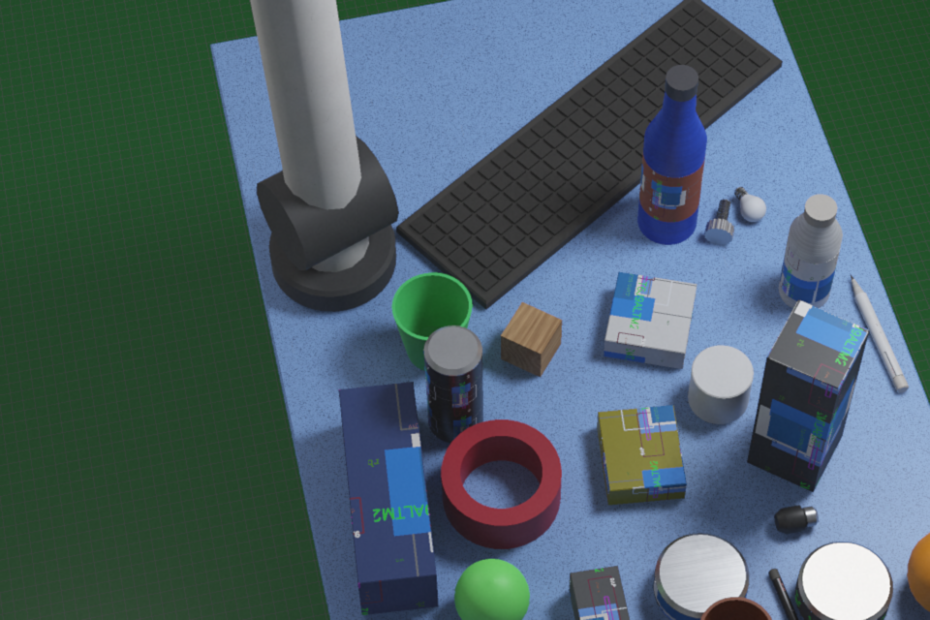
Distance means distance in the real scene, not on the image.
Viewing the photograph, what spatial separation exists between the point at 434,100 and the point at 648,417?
451mm

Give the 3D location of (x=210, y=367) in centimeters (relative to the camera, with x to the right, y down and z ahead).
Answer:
(-35.0, 7.9, 309.8)

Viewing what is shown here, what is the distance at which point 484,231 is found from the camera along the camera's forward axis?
2247mm

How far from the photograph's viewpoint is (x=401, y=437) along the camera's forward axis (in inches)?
81.30

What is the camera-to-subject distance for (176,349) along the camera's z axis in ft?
10.219

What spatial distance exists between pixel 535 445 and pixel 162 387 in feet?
3.647

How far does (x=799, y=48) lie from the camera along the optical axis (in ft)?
11.099

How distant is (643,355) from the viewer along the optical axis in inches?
85.38

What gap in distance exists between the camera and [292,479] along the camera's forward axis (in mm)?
3002

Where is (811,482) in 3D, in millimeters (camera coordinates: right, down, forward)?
(322, 161, 2090)

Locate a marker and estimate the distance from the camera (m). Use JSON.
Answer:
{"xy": [880, 338], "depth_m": 2.178}

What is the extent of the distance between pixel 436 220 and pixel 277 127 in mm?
263

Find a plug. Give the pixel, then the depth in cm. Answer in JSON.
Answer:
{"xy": [795, 518], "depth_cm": 206.2}

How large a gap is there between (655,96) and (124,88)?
1.251m

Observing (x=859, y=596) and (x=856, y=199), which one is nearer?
(x=859, y=596)

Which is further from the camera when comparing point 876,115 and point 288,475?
point 876,115

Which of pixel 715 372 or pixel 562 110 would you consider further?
pixel 562 110

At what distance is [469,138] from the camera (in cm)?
233.1

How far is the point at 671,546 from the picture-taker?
2.036 meters
